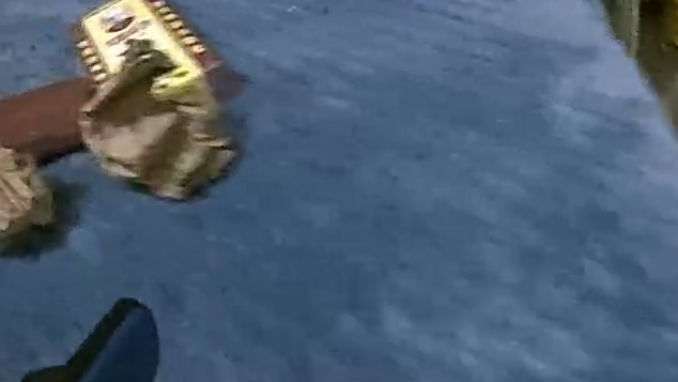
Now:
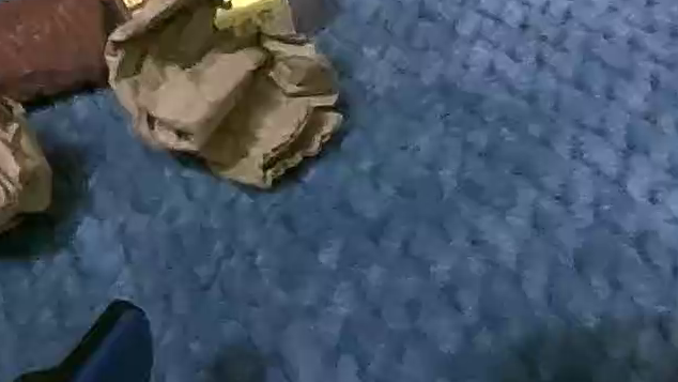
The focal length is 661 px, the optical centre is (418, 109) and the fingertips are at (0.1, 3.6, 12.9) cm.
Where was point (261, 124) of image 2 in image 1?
[180, 160]
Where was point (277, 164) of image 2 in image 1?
[187, 183]
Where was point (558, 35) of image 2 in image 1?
[385, 86]
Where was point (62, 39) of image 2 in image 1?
[62, 115]
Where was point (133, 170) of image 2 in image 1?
[106, 195]
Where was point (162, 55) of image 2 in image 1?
[117, 118]
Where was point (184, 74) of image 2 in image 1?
[128, 129]
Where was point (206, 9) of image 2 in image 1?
[144, 86]
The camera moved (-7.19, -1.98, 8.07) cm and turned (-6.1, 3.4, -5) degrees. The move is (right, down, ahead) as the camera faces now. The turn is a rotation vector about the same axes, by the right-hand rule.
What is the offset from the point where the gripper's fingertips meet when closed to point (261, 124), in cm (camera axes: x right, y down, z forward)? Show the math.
In image 1: (180, 160)
Lens distortion: too large to triangulate
Estimated depth: about 16.8 cm
Right of the camera = (x - centre x) * depth / focal length = (261 - 418) * 16.8 / 661 = -4.0 cm
Down from the camera = (y - centre y) * depth / focal length = (124 - 109) * 16.8 / 661 = 0.4 cm
Offset = (right, down, depth) - fingertips = (-4.0, 0.4, 16.8) - (0.1, 3.6, 12.9) = (-4.1, -3.2, 3.9) cm
Would the fingertips close on that exact spot? no
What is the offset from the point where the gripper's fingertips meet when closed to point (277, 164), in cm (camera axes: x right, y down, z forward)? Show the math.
In image 1: (187, 183)
Lens distortion: too large to triangulate
Estimated depth: about 16.5 cm
Right of the camera = (x - centre x) * depth / focal length = (277 - 418) * 16.5 / 661 = -3.5 cm
Down from the camera = (y - centre y) * depth / focal length = (164 - 109) * 16.5 / 661 = 1.4 cm
Offset = (right, down, depth) - fingertips = (-3.5, 1.4, 16.5) - (0.1, 3.6, 12.9) = (-3.6, -2.2, 3.6) cm
Would the fingertips close on that exact spot? no
